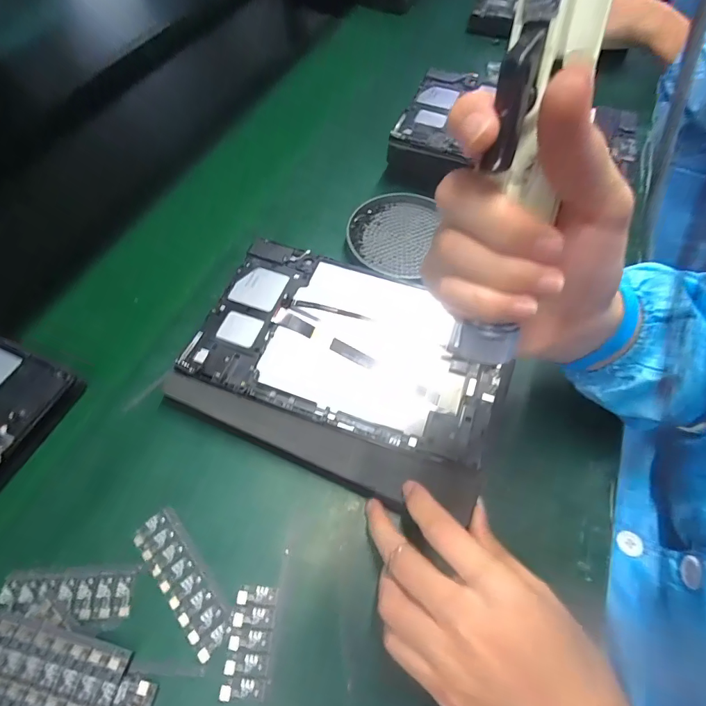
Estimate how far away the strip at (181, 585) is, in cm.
27.8
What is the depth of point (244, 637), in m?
0.259
